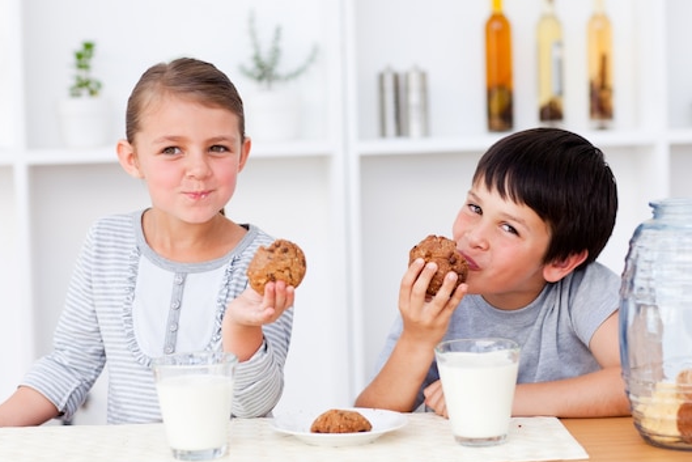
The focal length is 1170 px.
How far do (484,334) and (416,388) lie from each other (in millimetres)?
212

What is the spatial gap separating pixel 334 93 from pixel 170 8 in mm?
500

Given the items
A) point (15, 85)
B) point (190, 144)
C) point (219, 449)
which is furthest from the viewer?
point (15, 85)

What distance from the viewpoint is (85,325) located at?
1727 mm

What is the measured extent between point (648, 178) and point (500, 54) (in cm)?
47

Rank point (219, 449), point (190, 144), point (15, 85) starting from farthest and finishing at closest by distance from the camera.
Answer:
point (15, 85), point (190, 144), point (219, 449)

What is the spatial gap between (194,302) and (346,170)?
1092mm

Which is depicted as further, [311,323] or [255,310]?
[311,323]

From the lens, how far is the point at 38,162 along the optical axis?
269 centimetres

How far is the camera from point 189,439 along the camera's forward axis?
116 centimetres

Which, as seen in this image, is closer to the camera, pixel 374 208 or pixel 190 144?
pixel 190 144

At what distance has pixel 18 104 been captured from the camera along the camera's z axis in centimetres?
268

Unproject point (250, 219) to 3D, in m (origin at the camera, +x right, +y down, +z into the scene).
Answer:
(-0.24, -0.03, 2.97)

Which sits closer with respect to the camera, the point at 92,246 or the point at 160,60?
the point at 92,246

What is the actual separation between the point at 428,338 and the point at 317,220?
1526 mm

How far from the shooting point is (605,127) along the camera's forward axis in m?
2.87

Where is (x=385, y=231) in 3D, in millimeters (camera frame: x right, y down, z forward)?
(100, 0, 2980)

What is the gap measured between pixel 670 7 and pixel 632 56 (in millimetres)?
186

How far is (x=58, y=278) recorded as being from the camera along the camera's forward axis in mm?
2924

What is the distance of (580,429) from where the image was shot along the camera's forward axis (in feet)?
4.23

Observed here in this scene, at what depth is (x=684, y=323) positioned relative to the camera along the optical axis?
123cm

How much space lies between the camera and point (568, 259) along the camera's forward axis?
1602 millimetres

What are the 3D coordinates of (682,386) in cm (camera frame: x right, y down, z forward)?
(34, 16, 119)
